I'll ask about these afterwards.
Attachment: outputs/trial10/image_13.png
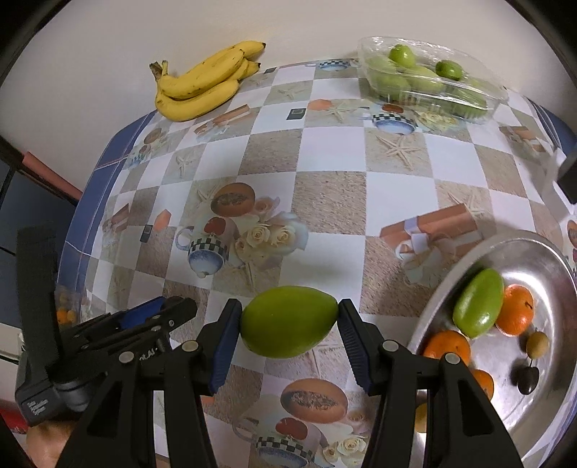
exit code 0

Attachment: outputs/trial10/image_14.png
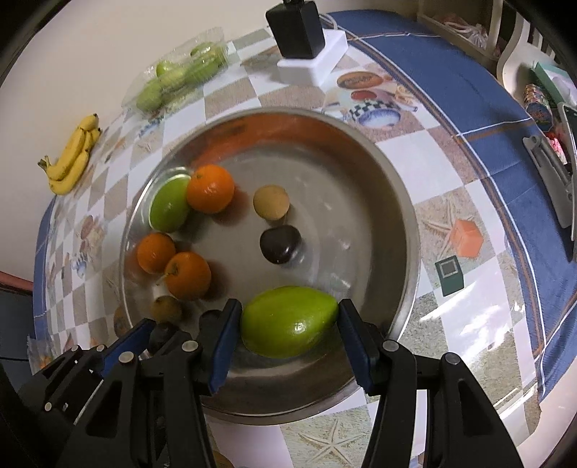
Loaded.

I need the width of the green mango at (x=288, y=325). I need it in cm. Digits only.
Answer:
4.8
